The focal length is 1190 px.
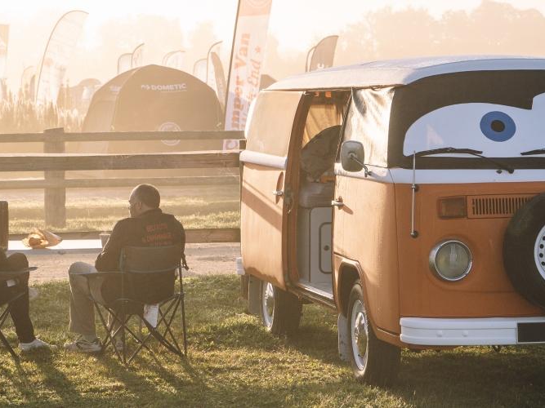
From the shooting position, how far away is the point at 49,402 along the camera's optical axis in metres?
7.08

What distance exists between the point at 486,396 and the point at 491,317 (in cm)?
70

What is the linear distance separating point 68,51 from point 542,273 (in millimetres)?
40595

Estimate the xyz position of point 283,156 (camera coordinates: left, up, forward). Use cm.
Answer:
(-8, 33, 831)

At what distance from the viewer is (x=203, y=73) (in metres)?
63.7

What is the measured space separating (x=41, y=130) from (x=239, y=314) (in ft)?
74.4

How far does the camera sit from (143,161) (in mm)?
10366

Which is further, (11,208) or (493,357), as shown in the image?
(11,208)

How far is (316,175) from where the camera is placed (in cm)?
845

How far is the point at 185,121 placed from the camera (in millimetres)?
28308

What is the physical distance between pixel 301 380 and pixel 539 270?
191cm

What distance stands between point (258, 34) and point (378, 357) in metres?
17.6

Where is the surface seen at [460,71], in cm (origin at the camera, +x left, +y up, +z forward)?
(-107, 75, 674)

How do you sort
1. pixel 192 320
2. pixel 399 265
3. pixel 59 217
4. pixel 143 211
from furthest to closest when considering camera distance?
1. pixel 59 217
2. pixel 192 320
3. pixel 143 211
4. pixel 399 265

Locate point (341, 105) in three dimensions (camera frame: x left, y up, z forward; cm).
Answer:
(-49, 71, 853)

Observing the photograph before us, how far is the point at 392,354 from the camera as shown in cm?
705

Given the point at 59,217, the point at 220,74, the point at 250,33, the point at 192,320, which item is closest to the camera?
the point at 192,320

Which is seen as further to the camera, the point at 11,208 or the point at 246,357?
the point at 11,208

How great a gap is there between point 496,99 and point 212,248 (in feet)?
28.1

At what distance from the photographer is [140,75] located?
2805 centimetres

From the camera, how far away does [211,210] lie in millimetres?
19562

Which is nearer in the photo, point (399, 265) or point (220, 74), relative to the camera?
point (399, 265)

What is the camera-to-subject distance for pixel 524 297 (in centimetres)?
641
